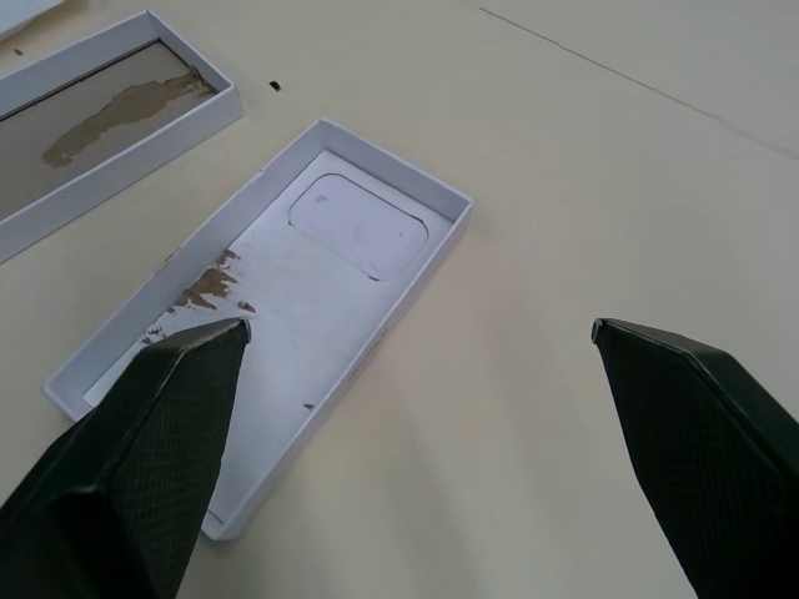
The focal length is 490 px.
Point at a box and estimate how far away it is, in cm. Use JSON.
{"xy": [322, 248], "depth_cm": 26.0}
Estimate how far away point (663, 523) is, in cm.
7.8
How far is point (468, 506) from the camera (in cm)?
19.9
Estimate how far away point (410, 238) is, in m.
0.266
